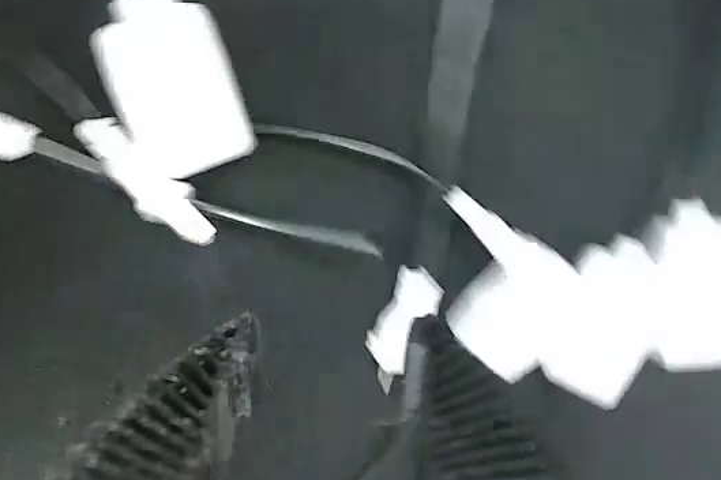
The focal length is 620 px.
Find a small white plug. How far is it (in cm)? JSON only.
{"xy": [162, 199], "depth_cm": 21.9}
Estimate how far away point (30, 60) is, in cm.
20.6
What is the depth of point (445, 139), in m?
0.23
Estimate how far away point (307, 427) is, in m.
0.27
